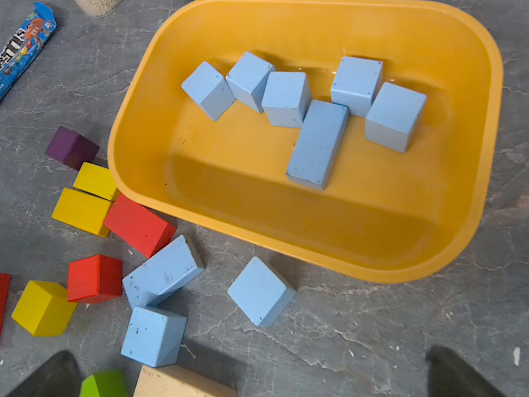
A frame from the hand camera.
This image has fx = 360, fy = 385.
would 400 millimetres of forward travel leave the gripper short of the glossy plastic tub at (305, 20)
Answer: no
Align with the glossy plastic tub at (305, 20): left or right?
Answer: right
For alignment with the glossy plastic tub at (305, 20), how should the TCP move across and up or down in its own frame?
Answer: right by 37 millimetres, up by 56 millimetres
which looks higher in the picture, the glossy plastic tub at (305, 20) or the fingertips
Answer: the glossy plastic tub at (305, 20)
